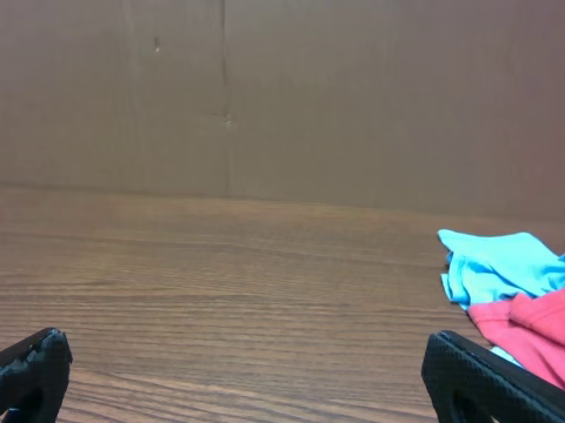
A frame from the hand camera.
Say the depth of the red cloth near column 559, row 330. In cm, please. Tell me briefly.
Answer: About 31.8 centimetres.
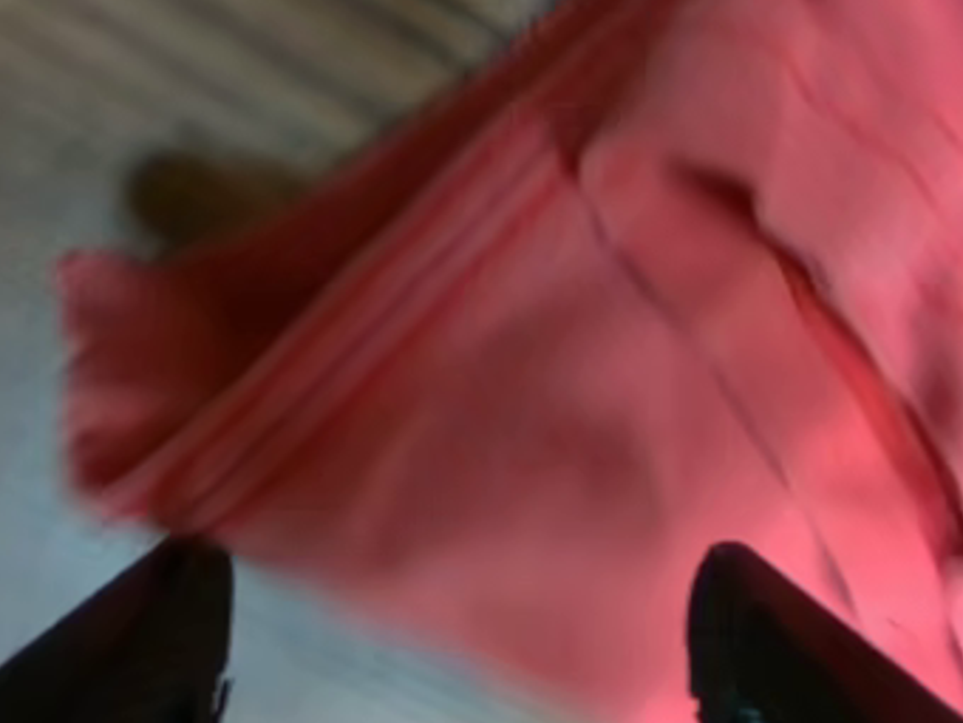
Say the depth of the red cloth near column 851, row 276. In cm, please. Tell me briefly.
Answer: About 11.3 centimetres.
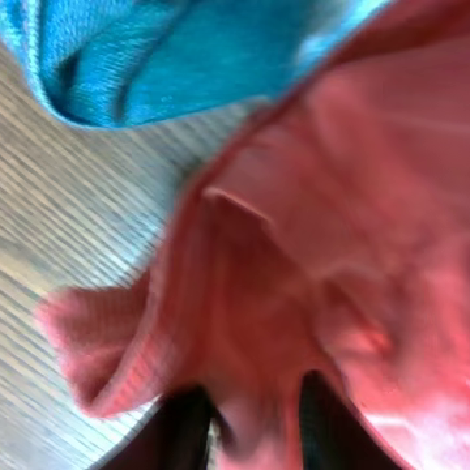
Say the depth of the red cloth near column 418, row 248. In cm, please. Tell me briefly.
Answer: About 9.9 centimetres.
